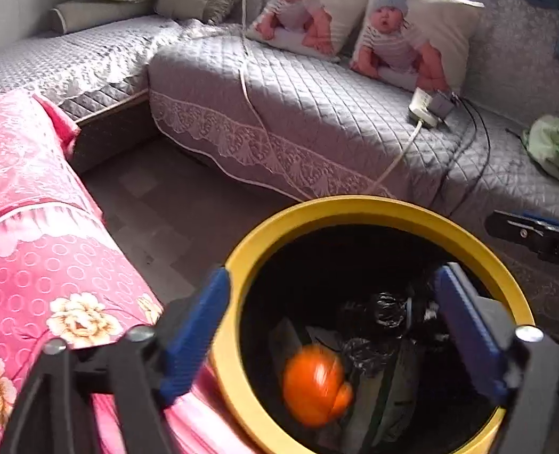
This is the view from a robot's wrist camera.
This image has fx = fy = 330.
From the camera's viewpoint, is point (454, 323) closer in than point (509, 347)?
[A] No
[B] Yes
[A]
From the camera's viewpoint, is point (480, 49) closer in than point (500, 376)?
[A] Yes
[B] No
[B]
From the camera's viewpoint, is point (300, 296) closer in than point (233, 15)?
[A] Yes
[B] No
[A]
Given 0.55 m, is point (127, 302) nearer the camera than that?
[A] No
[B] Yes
[B]
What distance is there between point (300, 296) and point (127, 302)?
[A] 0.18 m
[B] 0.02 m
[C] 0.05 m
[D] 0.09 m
[A]
